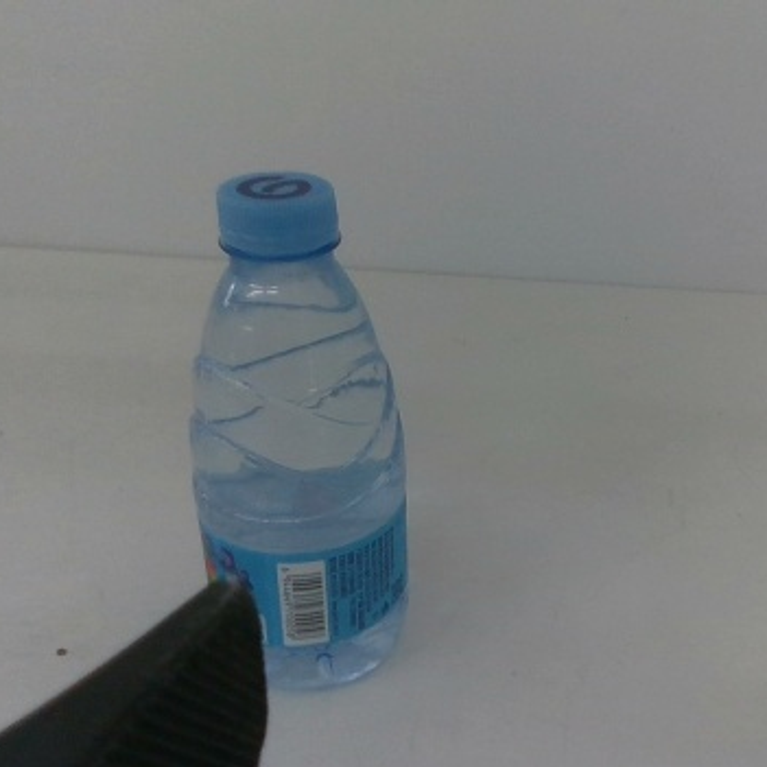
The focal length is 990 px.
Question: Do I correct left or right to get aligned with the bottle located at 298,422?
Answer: Confirmed: left.

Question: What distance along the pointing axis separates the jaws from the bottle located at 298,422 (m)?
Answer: Around 0.165m forward.

